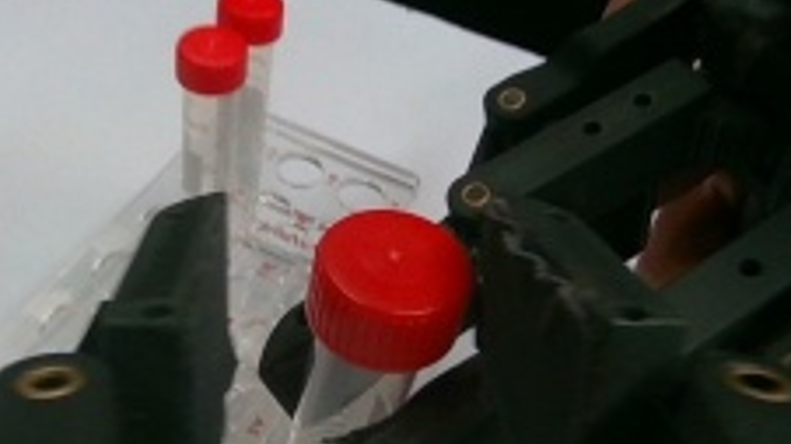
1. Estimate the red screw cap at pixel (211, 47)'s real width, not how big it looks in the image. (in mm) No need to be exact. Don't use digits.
Twenty millimetres
